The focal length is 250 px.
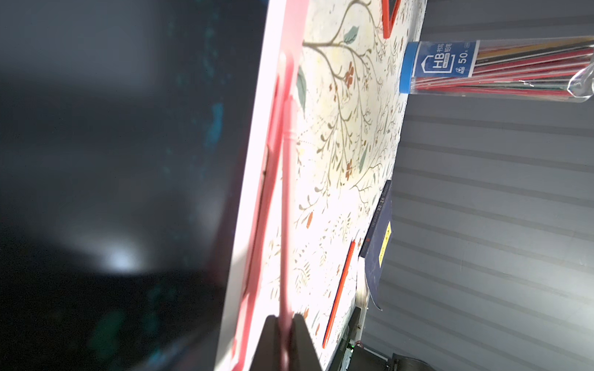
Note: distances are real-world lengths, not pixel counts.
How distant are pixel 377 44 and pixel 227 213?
0.667ft

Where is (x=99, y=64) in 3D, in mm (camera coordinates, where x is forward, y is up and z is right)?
(40, 19, -33)

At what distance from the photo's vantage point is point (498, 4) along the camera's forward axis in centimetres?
48.6

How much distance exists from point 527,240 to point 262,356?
2.127 feet

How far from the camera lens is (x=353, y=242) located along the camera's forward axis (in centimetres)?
29.4

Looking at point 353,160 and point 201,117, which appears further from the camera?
point 353,160

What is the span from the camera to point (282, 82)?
0.297 feet

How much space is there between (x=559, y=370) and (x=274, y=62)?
797mm

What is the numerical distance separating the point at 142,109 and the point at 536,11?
0.68 meters

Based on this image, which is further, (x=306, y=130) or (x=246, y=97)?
(x=306, y=130)

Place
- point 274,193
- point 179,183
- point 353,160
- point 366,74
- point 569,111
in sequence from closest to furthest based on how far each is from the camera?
1. point 179,183
2. point 274,193
3. point 366,74
4. point 353,160
5. point 569,111

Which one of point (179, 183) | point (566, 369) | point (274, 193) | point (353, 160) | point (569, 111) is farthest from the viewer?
point (566, 369)

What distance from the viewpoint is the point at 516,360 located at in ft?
1.82

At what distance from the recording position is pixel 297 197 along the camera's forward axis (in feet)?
0.43

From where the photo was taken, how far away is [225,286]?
3.24 inches

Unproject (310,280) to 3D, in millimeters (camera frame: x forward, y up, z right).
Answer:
(179, -65, 9)

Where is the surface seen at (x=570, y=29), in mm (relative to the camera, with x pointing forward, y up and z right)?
(451, 249, 466)

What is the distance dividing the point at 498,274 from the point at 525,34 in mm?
440

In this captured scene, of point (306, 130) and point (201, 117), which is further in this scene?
point (306, 130)

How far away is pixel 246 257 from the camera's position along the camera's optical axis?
0.09 m

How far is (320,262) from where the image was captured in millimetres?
197

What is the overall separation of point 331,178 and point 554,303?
24.71 inches

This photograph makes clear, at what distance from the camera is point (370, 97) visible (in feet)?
0.75
